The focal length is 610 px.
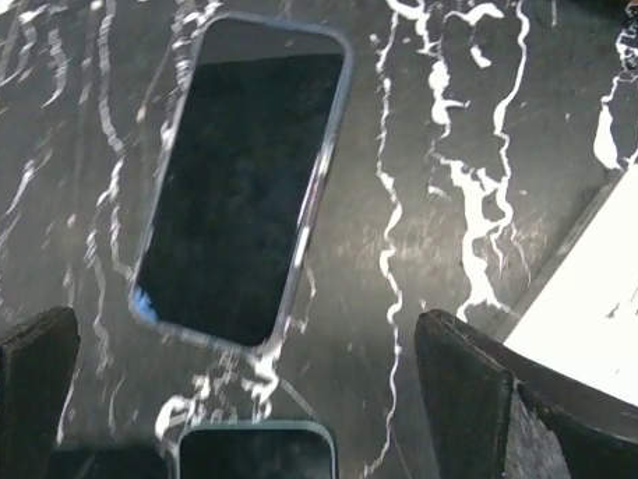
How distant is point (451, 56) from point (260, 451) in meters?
0.20

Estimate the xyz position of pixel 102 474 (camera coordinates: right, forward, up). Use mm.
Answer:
(-102, 274, -110)

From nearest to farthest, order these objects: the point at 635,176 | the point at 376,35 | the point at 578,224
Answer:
the point at 635,176
the point at 578,224
the point at 376,35

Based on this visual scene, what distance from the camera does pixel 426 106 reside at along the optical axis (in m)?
0.28

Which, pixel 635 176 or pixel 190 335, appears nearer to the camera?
pixel 635 176

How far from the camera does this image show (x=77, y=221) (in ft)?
0.96

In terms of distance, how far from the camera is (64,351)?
138 mm

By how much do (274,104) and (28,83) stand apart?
0.14 meters

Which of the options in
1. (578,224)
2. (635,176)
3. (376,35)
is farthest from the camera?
(376,35)

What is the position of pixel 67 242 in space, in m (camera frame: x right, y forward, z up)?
(-0.125, 0.292, -0.001)

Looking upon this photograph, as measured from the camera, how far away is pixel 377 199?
0.901ft

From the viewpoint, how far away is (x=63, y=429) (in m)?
0.28

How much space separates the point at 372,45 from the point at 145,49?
4.40 inches

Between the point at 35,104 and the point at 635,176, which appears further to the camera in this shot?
the point at 35,104

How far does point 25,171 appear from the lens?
30.0cm

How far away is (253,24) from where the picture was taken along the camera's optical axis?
0.932ft

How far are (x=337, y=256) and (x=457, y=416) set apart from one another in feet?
0.52

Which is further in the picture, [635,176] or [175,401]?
[175,401]

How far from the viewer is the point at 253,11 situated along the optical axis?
0.957 ft

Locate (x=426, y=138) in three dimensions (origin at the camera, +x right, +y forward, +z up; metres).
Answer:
(0.047, 0.275, 0.045)

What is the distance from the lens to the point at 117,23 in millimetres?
302

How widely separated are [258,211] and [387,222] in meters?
0.06

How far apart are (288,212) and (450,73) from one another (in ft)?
0.31
